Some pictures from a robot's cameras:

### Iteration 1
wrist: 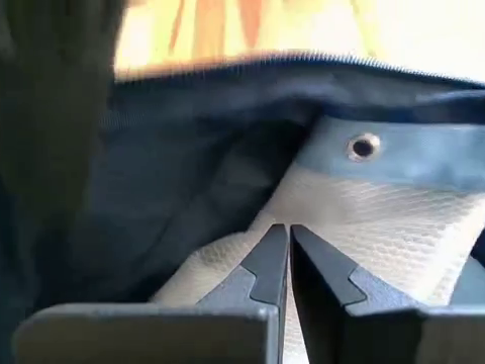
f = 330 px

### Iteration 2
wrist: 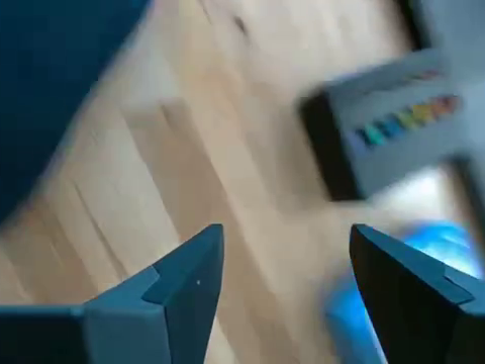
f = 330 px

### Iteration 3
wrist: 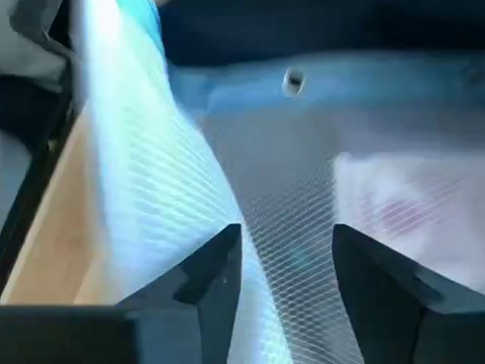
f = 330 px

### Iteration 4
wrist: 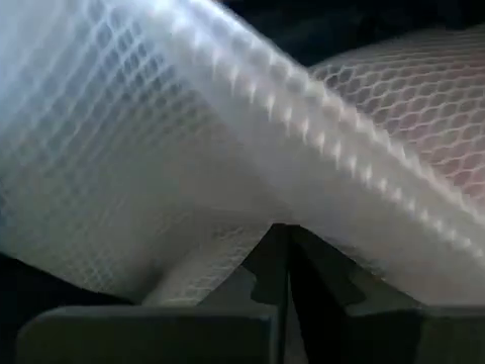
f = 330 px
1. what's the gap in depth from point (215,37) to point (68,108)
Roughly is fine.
1 inch
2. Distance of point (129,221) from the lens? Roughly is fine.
5 inches
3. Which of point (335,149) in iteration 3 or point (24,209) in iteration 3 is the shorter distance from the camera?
Point (335,149) in iteration 3
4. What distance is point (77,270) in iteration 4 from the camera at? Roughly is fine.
6 inches
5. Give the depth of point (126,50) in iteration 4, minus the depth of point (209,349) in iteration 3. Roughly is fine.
1 inch
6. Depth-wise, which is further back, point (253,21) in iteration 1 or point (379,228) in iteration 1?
Point (253,21) in iteration 1
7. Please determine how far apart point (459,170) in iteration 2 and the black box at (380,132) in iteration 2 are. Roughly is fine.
7 inches
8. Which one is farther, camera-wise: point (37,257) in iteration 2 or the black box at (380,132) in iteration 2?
The black box at (380,132) in iteration 2
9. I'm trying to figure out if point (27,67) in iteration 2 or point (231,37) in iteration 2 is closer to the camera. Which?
Point (27,67) in iteration 2
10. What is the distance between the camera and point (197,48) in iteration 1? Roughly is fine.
13 inches
